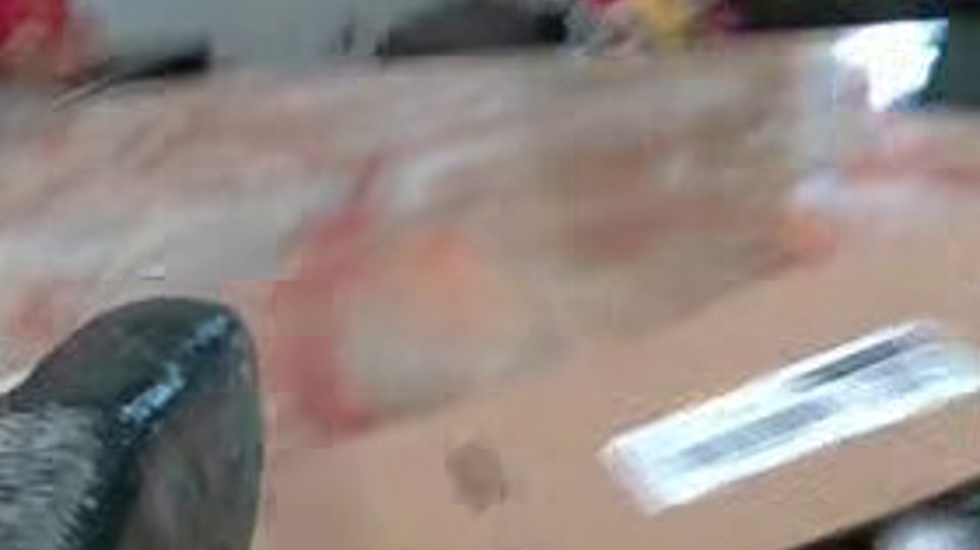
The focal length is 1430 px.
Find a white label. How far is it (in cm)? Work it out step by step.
Position in the image: (894, 376)
Endpoints: (622, 477), (963, 348)
Size in the image = √((963 − 622)² + (477 − 348)²) = 365 px
Real size ≈ 10.2 cm
Distance = focal length × real size / size in the image = 1430 × 10.2 / 365 = 40.0 cm
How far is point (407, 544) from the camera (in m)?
0.378
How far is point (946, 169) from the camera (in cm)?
66.7
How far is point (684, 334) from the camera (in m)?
0.448
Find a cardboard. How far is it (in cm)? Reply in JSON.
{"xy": [512, 509], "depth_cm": 37.9}
